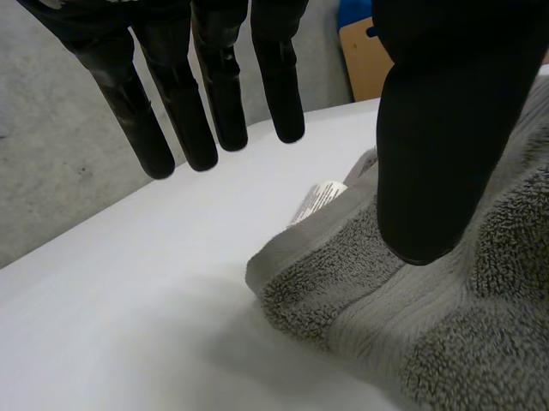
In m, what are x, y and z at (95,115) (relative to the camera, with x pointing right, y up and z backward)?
(-0.320, 0.166, -0.595)

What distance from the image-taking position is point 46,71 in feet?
1.764

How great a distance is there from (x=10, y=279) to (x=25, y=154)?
19.6 cm

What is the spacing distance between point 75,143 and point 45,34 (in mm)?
174

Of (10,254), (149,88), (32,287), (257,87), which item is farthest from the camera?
(257,87)

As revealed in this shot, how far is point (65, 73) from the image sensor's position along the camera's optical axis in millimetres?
558

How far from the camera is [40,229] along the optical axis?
53.5 cm

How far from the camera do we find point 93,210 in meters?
0.593

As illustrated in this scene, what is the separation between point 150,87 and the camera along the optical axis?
0.670 metres

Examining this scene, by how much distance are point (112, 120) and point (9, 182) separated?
7.72 inches

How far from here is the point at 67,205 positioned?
0.563 meters

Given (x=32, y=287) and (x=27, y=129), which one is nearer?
(x=32, y=287)

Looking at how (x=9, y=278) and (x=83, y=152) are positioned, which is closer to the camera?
(x=9, y=278)

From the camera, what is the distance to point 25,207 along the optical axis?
0.519 metres

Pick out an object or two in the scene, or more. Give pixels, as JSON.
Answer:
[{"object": "brown board", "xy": [364, 56]}, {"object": "label", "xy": [317, 199]}, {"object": "towel", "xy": [412, 325]}]

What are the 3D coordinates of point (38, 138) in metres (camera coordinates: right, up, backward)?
(-0.377, 0.112, -0.530)

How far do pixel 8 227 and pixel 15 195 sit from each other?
0.049m

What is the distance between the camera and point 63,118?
1.823 ft
